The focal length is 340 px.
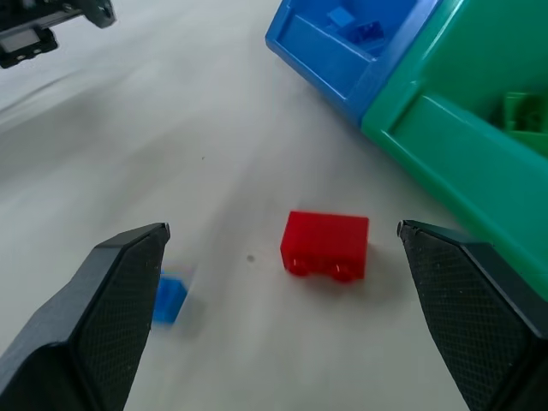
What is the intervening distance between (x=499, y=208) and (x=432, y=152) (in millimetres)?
27

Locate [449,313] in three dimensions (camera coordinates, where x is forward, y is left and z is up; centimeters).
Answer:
(7.5, -4.1, -2.5)

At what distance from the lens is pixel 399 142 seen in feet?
0.397

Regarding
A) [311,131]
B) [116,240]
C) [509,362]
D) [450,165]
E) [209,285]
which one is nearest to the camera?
[509,362]

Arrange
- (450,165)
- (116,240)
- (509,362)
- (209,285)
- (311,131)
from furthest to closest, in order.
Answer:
(311,131), (209,285), (450,165), (116,240), (509,362)

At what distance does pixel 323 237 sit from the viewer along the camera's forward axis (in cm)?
12.3

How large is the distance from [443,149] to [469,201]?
0.019 metres

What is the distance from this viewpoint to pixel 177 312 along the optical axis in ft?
0.428

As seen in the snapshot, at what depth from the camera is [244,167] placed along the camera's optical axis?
7.21 inches

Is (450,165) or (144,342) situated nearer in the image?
(144,342)

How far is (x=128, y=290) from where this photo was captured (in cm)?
7.2

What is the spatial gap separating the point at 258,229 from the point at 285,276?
0.028m

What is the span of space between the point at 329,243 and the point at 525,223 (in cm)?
5.7

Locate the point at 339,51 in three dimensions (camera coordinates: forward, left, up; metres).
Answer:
(0.158, -0.033, 0.072)

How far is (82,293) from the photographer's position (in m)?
0.062

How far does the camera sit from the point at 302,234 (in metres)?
0.126

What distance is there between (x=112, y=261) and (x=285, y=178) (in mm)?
112

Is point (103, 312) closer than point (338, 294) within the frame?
Yes

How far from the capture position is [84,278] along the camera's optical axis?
6.5 centimetres

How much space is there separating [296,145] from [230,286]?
0.283ft

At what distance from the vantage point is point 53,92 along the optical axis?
290 millimetres

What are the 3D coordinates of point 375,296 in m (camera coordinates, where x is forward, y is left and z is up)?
(0.119, -0.038, -0.032)

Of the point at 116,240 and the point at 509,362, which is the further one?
the point at 116,240
